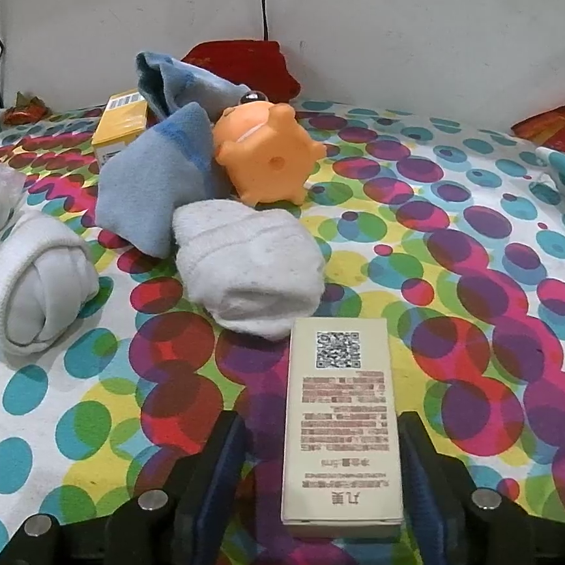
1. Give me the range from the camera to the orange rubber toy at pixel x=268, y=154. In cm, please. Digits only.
17.3
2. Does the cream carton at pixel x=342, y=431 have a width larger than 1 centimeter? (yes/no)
yes
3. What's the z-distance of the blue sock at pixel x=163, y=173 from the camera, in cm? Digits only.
15.3
